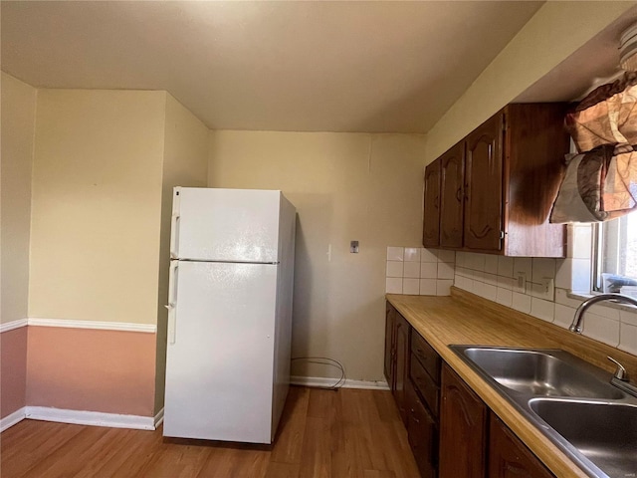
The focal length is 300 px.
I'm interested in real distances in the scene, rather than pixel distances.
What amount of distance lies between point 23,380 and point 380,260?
9.70 ft

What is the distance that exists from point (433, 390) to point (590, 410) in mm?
647

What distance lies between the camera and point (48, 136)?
7.29 feet

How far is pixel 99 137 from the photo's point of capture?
221 cm

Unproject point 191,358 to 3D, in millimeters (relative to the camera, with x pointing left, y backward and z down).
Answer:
(824, -1937, 773)

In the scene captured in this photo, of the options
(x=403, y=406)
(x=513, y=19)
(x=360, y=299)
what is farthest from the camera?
(x=360, y=299)

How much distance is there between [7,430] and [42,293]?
0.94m

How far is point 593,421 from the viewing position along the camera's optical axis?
978mm

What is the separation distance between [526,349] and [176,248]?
2.04m

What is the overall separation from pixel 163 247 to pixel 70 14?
137 cm

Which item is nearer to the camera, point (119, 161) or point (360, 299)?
point (119, 161)

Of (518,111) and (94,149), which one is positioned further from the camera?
(94,149)

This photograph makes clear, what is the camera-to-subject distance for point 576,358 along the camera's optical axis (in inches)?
52.1

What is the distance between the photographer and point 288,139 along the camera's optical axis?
2883 mm

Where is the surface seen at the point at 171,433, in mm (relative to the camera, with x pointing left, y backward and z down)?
(959, -1948, 1272)

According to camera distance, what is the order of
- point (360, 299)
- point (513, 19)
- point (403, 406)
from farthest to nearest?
point (360, 299) → point (403, 406) → point (513, 19)

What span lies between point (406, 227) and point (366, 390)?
1.57 meters

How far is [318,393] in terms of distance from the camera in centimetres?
269

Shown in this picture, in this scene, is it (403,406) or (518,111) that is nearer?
(518,111)

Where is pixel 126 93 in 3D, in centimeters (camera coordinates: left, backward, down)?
(141, -220, -107)

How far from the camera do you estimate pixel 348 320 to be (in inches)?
111

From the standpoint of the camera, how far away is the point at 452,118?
7.38 ft

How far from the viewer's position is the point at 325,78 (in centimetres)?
191
